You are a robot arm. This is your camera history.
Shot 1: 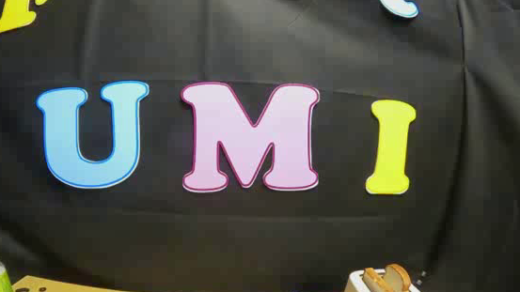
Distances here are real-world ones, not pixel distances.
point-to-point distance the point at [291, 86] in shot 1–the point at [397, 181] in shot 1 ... 44.5 cm.
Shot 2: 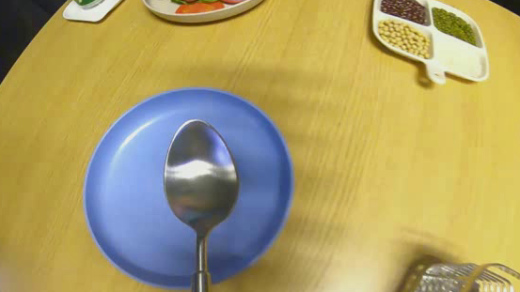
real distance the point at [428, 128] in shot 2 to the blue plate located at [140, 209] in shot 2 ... 30.1 cm.
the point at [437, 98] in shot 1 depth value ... 89.0 cm.
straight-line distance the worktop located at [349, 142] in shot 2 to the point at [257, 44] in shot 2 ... 17.5 cm.
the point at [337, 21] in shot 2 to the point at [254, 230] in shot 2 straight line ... 31.0 cm.
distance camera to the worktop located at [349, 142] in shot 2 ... 28.5 cm.
